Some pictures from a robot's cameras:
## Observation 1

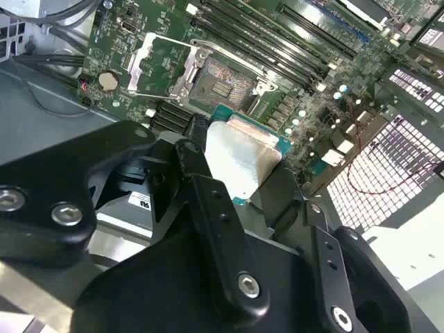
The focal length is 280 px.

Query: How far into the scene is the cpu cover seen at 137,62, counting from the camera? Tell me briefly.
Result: Roughly 9.6 in.
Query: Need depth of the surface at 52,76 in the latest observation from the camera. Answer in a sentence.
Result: Its depth is about 12.4 in.
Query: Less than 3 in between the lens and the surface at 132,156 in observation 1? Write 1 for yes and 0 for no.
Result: 0
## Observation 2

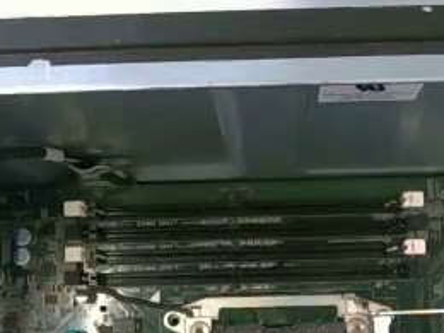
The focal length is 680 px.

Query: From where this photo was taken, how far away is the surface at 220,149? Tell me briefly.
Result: Maybe 10.6 in.
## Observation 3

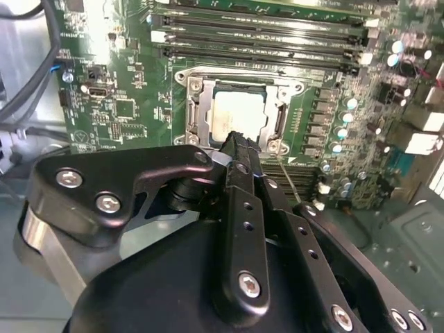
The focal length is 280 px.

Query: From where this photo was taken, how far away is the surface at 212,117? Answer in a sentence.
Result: The surface at 212,117 sits about 8.8 in away.
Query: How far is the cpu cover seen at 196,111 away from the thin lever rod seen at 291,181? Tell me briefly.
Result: Somewhere around 4.4 in.
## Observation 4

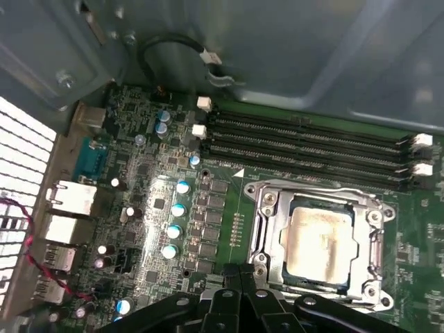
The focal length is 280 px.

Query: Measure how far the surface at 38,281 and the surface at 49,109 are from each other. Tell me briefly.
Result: Approximately 3.9 in.
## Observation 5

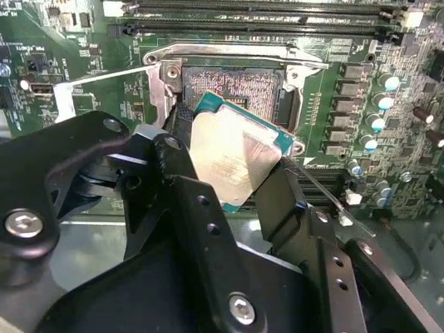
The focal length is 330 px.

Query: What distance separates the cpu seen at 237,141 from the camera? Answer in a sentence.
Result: The depth is 5.5 in.
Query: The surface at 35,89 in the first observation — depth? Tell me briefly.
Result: Looks like 11.6 in.
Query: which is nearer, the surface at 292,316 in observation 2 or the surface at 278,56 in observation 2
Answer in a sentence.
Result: The surface at 278,56 in observation 2 is closer.
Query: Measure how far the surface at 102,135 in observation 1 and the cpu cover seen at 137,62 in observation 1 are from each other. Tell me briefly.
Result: About 7.0 in apart.
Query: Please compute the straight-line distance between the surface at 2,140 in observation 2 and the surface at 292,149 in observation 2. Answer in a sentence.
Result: It's about 4.3 in.
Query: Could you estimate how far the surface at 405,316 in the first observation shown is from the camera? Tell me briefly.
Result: Around 3.2 in.
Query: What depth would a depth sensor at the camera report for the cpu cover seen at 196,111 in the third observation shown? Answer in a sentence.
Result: The camera is 8.8 in from the cpu cover seen at 196,111 in the third observation shown.
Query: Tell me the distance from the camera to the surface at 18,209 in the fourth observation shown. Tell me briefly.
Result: Looks like 5.3 in.
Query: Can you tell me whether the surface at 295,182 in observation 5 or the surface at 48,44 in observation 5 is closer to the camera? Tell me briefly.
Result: The surface at 295,182 in observation 5.
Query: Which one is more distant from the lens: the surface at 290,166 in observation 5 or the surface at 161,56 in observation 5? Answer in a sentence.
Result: It would be the surface at 161,56 in observation 5.
